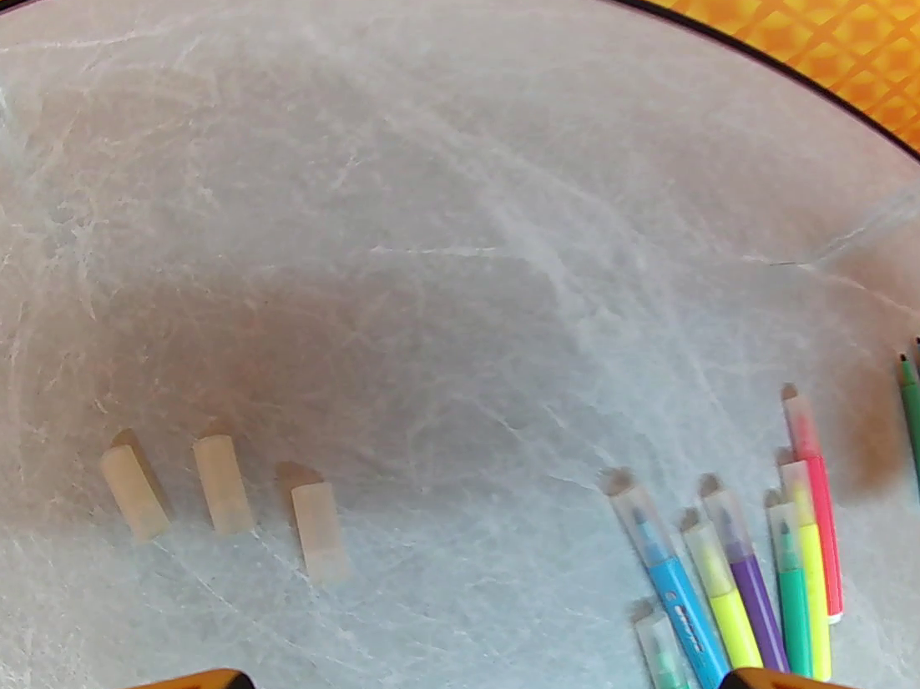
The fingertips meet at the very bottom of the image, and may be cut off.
**Left or right: which way must the jaws travel to line up with the yellow pen at 704,545?**
Right.

**The translucent pen cap at 659,646 within 8 cm of the fingers' ends? (yes/no)**
No.

**Please estimate how far the yellow pen at 704,545 lies ahead of the gripper tips along its pointing axis. Report lengths in cm.**
12.0 cm.

